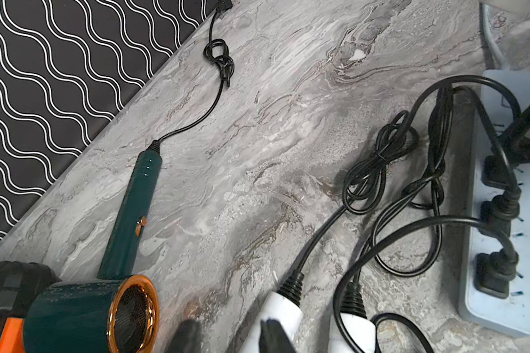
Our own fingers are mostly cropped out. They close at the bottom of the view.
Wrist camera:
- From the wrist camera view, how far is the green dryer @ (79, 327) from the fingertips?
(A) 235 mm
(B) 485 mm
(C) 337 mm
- (A)
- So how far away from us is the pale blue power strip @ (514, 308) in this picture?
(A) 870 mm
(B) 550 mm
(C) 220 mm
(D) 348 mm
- (C)
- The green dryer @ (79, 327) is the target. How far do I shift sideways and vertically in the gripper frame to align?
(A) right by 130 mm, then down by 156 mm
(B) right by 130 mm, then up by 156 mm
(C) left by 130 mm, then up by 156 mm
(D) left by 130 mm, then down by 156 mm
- (D)
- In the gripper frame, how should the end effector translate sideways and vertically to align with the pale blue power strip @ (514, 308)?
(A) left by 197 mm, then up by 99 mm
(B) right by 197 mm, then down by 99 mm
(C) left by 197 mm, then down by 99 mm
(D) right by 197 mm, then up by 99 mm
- (B)
